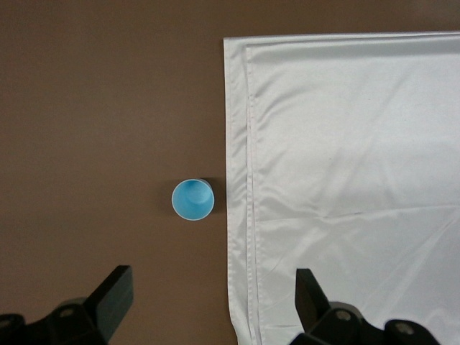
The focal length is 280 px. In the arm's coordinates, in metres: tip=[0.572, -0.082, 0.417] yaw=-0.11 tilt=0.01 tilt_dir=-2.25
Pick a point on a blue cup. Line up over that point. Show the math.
Blue cup: at (192, 198)
Where the gripper would land: (229, 185)
Gap right in the image: about -0.078 m
Gap up in the image: about -0.026 m
Image right, in the arm's axes = (cos(yaw), sin(yaw)) = (cos(-0.11), sin(-0.11)) = (0.994, -0.110)
Image up, in the arm's axes = (-sin(yaw), cos(yaw)) = (0.110, 0.994)
Move = gap right * image right + gap up * image up = -0.078 * (0.994, -0.110) + (-0.026) * (0.110, 0.994) = (-0.080, -0.017) m
Target = tip + move = (0.572, -0.082) + (-0.080, -0.017) = (0.492, -0.099) m
Length of the move = sqrt((-0.080)^2 + (-0.017)^2) = 0.082 m
Lined up before moving (within 0.02 m)? 0.082 >= 0.02, so no
